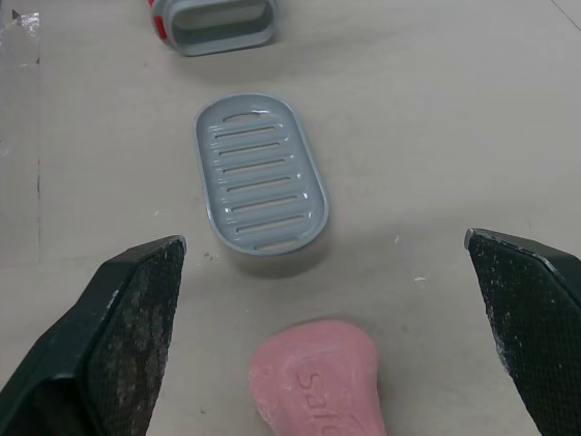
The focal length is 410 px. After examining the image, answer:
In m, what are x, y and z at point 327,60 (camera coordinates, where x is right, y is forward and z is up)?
(0.024, 0.255, 0.101)

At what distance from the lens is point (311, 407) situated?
127 mm

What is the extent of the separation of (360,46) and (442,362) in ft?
0.664

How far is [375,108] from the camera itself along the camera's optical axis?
9.25 inches

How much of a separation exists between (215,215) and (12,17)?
212mm

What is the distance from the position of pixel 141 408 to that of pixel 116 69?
22.4 cm

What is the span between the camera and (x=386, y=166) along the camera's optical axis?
0.213 meters

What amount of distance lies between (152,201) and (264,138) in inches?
2.64

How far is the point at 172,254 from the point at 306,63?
195mm

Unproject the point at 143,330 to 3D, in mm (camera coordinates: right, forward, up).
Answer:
(-27, 74, -21)

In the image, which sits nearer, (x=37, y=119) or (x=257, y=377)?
(x=257, y=377)

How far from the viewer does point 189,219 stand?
7.52 inches

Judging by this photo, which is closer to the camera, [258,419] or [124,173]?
[258,419]

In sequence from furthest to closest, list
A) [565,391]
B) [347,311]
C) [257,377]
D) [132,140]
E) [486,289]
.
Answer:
[132,140]
[347,311]
[257,377]
[486,289]
[565,391]

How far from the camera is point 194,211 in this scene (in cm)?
19.3

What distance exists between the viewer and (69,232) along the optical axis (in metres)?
0.186

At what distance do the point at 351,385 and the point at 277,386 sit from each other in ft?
0.080

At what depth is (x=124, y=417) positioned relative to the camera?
66 mm

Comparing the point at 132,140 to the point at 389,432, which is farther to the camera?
the point at 132,140

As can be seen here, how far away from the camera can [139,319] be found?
0.238ft

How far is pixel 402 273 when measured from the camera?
7.13 inches

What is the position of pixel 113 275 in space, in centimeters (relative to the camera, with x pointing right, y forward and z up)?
(-3.1, 7.1, -1.0)

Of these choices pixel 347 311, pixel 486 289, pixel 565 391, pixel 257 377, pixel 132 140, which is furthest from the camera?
pixel 132 140
